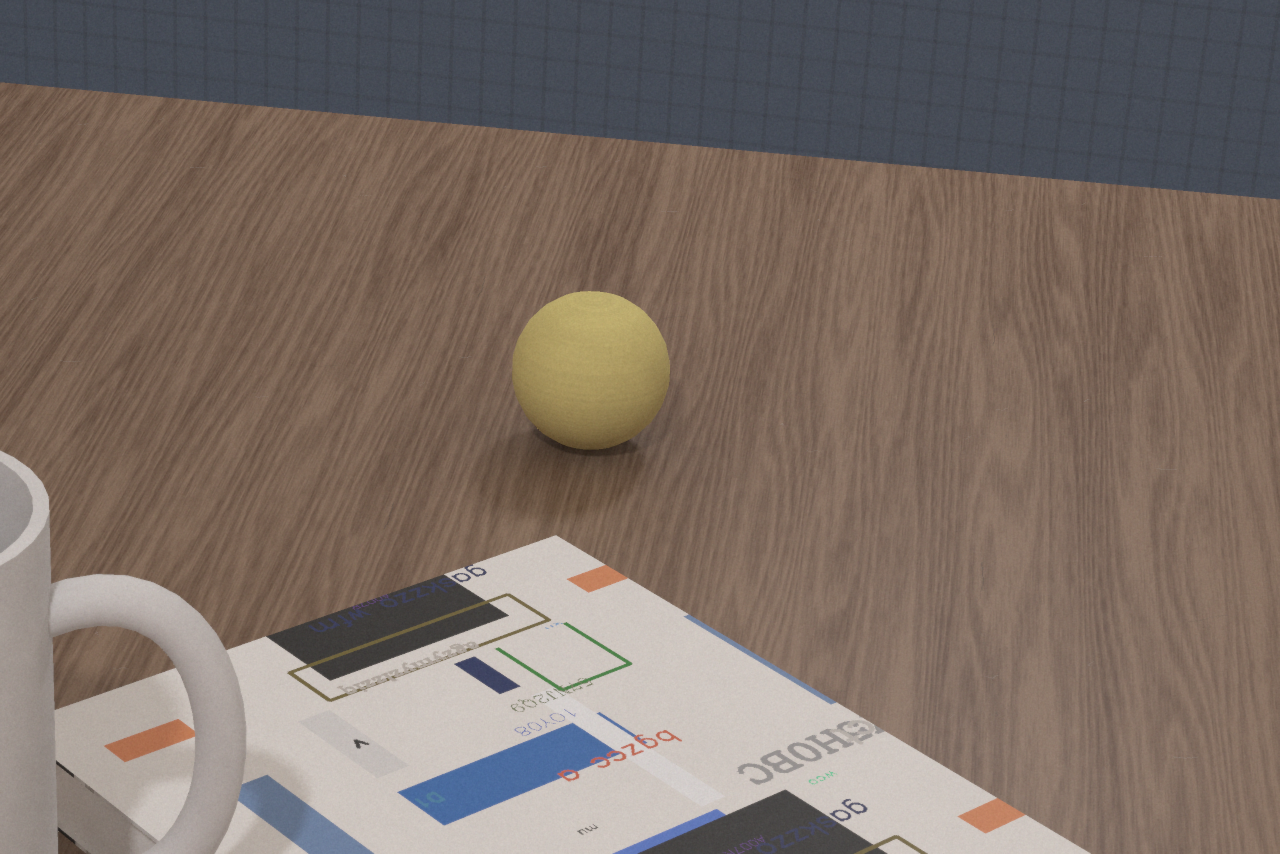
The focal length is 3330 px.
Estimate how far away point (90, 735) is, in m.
0.724
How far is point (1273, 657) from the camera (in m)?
0.820
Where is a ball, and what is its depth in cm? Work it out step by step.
Pixel: (590, 370)
Edges: (556, 300), (626, 440)
Apparent size = √((626 − 556)² + (440 − 300)²) = 157 px
True size ≈ 4.2 cm
Depth = focal length × true size ÷ apparent size = 3330 × 4.2 ÷ 157 = 89.1 cm
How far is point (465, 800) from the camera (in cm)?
70.8
